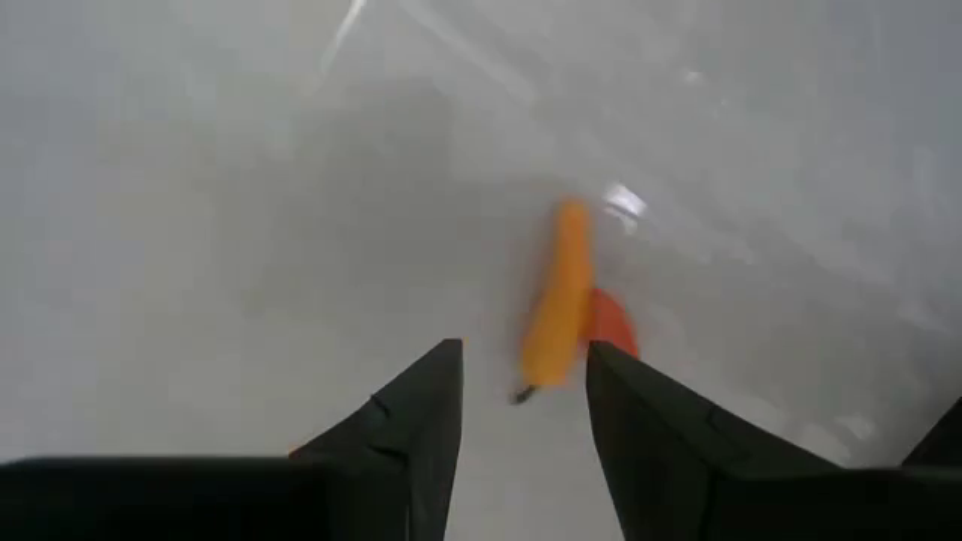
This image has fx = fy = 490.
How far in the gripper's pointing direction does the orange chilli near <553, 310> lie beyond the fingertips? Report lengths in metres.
About 0.042 metres.
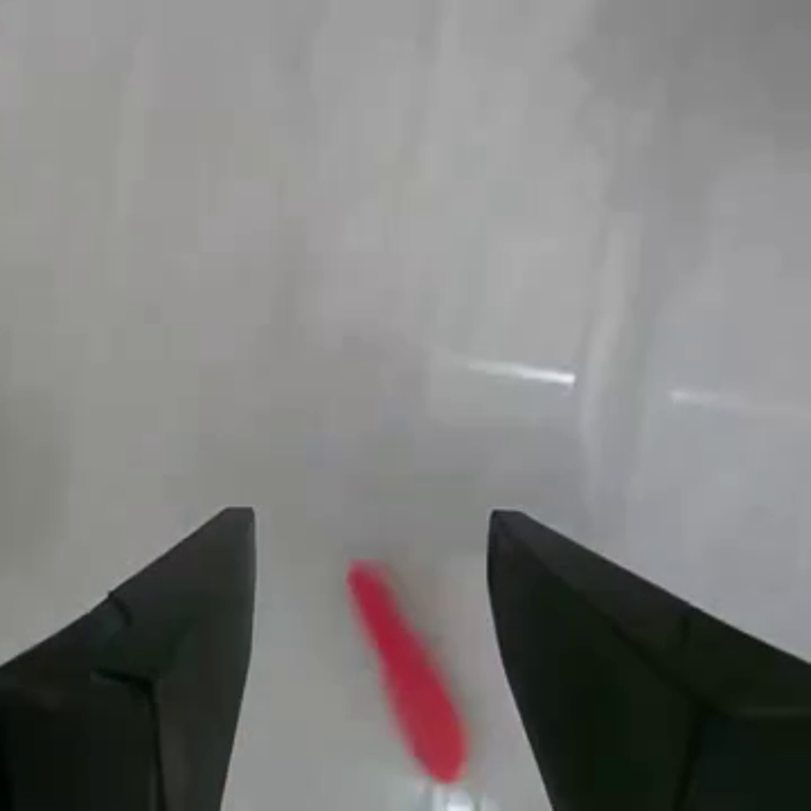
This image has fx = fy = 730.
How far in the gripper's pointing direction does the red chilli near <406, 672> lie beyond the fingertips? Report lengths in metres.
About 0.051 metres.
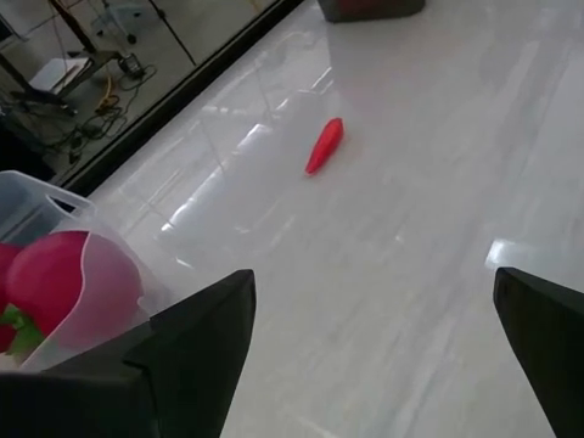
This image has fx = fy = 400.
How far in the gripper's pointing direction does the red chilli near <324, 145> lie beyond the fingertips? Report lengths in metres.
About 0.234 metres.
